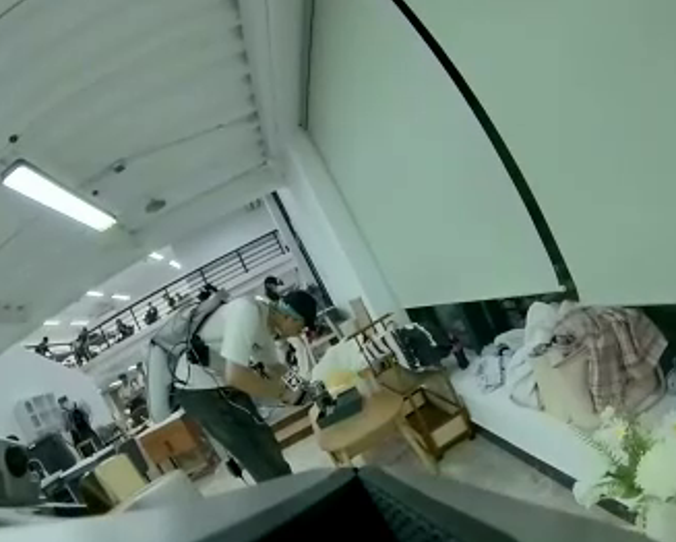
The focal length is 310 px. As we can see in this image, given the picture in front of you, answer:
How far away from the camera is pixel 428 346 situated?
156.4 centimetres

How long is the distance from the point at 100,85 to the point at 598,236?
2.685m

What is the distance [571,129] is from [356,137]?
1.445 metres

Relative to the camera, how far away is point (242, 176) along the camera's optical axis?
12.437 ft

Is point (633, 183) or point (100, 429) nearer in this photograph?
point (633, 183)

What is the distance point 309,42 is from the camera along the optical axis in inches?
73.77

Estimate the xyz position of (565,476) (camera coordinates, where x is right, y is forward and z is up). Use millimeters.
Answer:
(873, 868, -767)

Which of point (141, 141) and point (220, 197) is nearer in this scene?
point (141, 141)

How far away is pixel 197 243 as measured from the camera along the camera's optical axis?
473.2 cm

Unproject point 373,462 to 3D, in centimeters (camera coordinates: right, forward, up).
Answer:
(23.1, 187.1, -129.4)

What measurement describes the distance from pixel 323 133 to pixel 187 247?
10.611 ft

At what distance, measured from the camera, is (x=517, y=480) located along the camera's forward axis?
1075mm

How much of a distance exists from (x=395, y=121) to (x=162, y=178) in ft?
8.566

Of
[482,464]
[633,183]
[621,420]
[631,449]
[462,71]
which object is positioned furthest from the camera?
[482,464]

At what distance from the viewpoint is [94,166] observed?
2.249 m

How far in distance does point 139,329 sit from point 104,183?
2.527 meters

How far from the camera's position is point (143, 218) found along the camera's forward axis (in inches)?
135.60

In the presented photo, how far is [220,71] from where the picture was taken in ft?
7.111

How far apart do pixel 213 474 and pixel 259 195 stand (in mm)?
3332

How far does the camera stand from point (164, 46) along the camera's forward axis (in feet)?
5.579

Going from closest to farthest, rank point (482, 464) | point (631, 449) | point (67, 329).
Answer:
point (631, 449), point (482, 464), point (67, 329)

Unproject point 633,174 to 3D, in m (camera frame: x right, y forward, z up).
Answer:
(0.675, 0.550, 0.247)

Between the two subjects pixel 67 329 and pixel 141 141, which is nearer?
pixel 141 141
